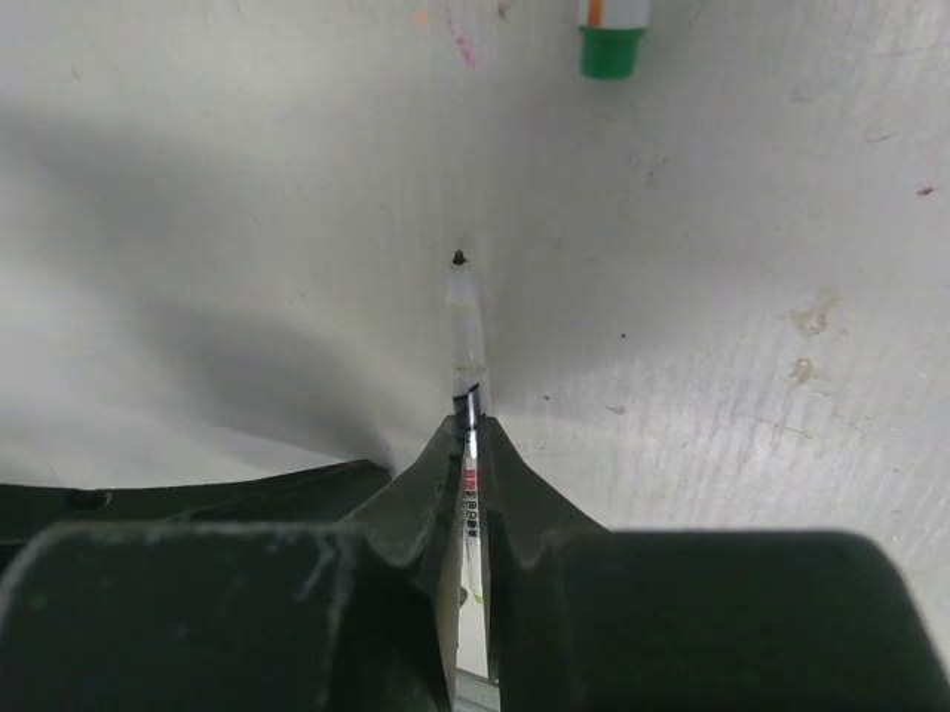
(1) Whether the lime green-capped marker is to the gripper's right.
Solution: yes
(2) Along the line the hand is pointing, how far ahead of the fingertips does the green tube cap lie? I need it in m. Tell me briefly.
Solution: Roughly 0.014 m ahead of the tips.
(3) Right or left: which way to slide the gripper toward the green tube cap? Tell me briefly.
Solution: Right!
